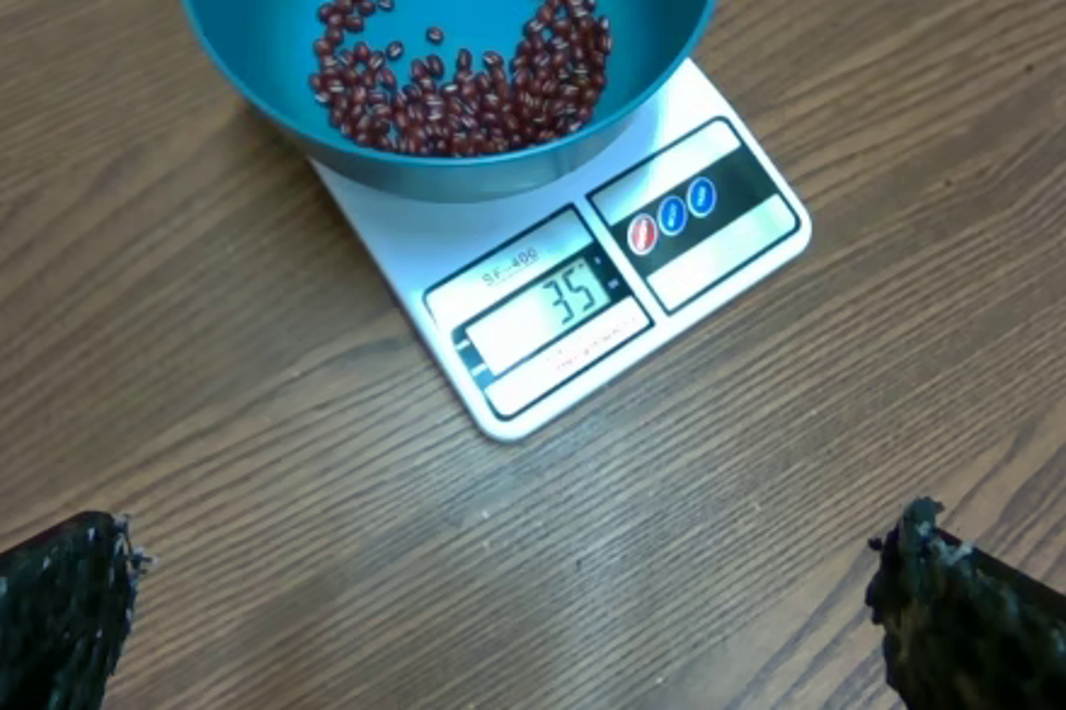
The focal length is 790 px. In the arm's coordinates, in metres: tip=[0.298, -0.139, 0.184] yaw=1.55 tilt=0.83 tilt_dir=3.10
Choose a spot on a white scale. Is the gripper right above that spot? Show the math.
White scale: pixel (553, 277)
Where the gripper would land: (497, 577)
Gap right in the image ≈ 0.019 m
Gap up in the image ≈ 0.104 m
Image right, in the arm's axes = (cos(yaw), sin(yaw)) = (cos(1.55), sin(1.55)) = (0.021, 1.000)
Image up, in the arm's axes = (-sin(yaw), cos(yaw)) = (-1.000, 0.021)
Move = gap right × image right + gap up × image up = 0.019 × (0.021, 1.000) + 0.104 × (-1.000, 0.021) = (-0.104, 0.021) m
New position = tip + move = (0.298, -0.139) + (-0.104, 0.021) = (0.194, -0.118) m
Length of the move = √((-0.104)² + 0.021²) = 0.106 m
Lined up (within 0.02 m)? 0.106 ≥ 0.02, so no
